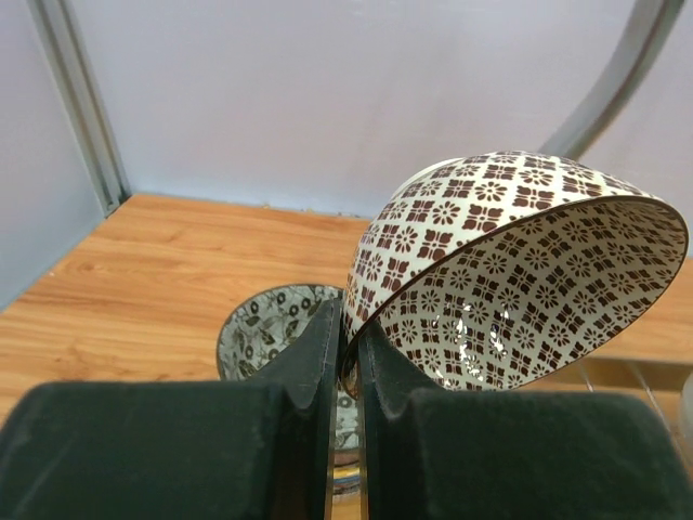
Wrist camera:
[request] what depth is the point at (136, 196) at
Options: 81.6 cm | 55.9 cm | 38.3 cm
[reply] 55.9 cm
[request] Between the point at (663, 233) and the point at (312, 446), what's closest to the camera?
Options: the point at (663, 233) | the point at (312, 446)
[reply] the point at (312, 446)
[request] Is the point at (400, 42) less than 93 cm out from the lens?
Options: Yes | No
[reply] Yes
